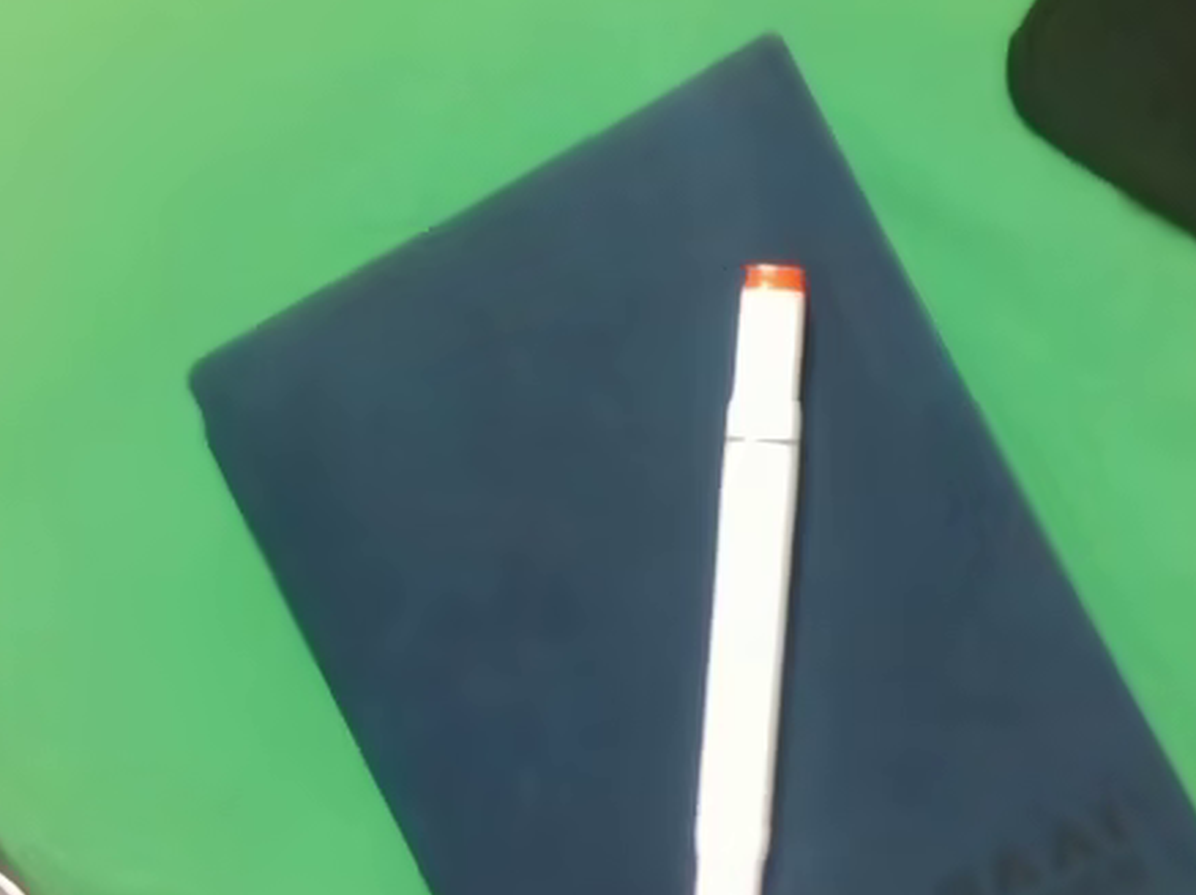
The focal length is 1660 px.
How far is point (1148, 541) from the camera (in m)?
0.372
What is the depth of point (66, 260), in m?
0.404
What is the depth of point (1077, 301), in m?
0.374
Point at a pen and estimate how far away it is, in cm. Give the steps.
Pixel: (749, 628)
Opposite edges: (711, 627), (785, 633)
Size in the image = √((785 - 711)² + (633 - 627)²) = 74 px
True size ≈ 1.6 cm
Distance = focal length × true size / size in the image = 1660 × 1.6 / 74 = 35.9 cm
